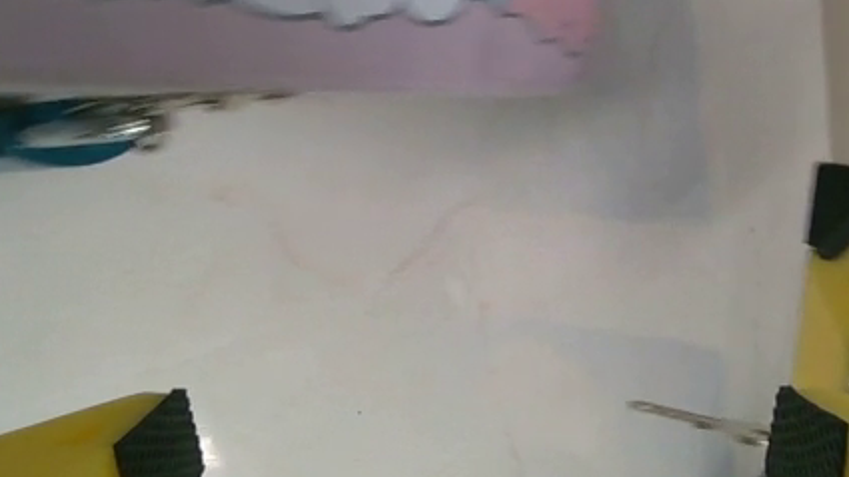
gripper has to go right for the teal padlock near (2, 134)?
No

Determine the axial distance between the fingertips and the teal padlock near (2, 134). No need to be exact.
5 cm

